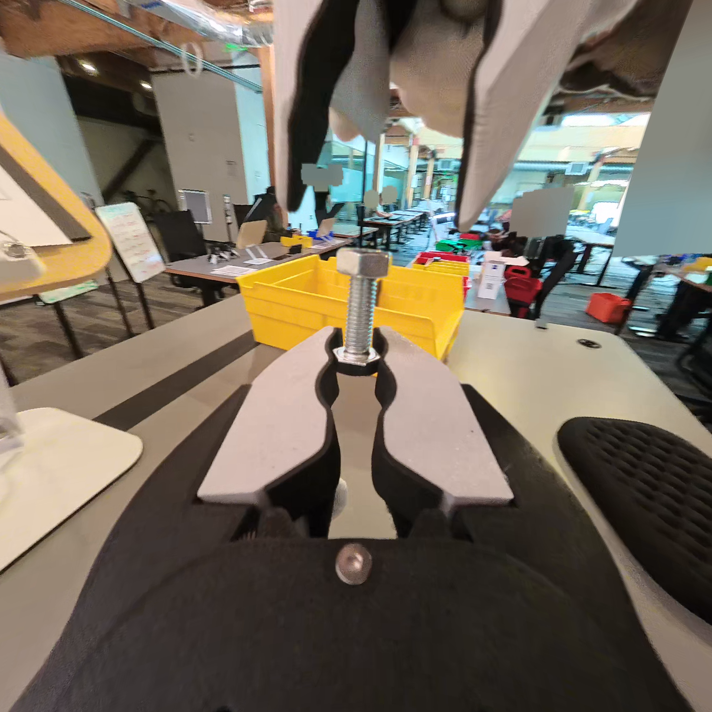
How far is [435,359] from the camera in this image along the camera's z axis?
10.4cm

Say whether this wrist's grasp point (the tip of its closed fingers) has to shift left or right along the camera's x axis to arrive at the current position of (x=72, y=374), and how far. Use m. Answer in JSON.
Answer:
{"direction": "left", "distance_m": 0.357}

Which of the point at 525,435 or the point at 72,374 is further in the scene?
the point at 72,374

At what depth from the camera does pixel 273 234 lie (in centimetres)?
365.1

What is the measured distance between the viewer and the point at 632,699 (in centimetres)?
3.7

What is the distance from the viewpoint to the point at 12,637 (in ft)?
0.530

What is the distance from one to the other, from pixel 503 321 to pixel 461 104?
0.540 metres

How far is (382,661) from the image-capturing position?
40 mm

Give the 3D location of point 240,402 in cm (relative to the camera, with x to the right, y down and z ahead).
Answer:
(-3.3, 1.3, 8.6)

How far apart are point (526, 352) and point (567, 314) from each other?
4233mm

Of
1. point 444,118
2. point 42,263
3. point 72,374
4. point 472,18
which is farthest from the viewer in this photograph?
point 72,374

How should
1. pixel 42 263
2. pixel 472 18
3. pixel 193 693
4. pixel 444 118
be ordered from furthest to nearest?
pixel 42 263 > pixel 444 118 > pixel 472 18 > pixel 193 693

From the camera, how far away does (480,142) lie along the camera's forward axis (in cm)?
6.4

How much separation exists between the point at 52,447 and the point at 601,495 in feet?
1.563

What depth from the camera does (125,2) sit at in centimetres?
368.5

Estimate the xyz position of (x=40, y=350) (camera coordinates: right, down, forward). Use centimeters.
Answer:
(-271.2, -4.6, 257.2)

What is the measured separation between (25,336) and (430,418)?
161.84 inches

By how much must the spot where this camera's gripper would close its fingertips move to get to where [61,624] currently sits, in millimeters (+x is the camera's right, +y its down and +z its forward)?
(-165, 161, 24)

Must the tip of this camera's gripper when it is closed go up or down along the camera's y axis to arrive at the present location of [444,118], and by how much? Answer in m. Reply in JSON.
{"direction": "up", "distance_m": 0.098}

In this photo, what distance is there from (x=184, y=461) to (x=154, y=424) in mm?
292

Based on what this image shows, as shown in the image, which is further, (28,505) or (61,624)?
(28,505)

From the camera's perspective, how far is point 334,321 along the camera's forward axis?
379mm

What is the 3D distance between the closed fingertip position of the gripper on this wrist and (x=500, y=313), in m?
1.717

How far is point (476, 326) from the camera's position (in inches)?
22.56

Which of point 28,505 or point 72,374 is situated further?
point 72,374

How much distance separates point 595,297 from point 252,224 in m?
4.180

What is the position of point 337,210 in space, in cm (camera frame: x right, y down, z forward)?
(-22.5, -178.3, 366.0)
